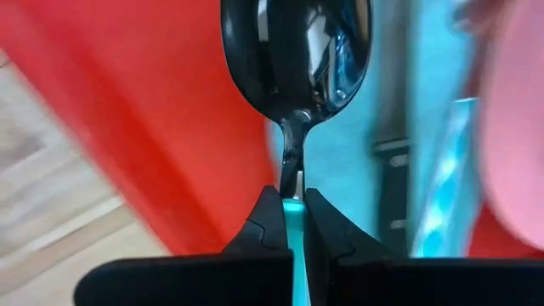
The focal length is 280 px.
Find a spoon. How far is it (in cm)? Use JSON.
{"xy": [297, 42], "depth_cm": 9.0}
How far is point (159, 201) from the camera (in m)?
0.156
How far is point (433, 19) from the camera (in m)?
0.132
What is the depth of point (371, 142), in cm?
15.6
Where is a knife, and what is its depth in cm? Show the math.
Pixel: (392, 144)
Endpoints: (377, 127), (406, 127)
Span in the image = 406 - 377 = 29 px
Real span: about 1.7 cm
Distance = focal length * real span / span in the image = 280 * 1.7 / 29 = 16.4 cm
